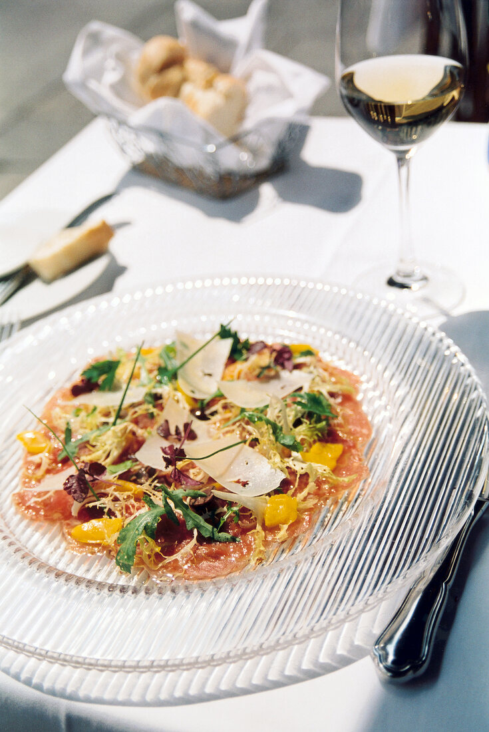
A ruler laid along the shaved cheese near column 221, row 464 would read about 91 millimetres.
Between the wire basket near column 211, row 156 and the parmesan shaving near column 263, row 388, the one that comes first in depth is the parmesan shaving.
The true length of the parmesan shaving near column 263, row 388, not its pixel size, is 60 millimetres.
